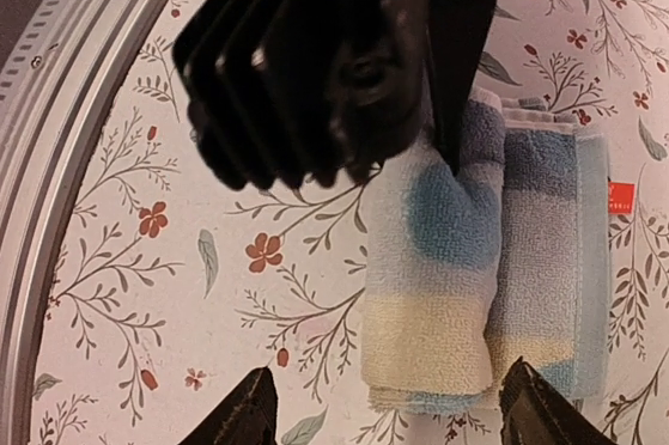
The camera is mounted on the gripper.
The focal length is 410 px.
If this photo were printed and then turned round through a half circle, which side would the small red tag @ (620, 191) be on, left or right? left
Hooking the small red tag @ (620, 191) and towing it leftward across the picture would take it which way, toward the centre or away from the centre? toward the centre
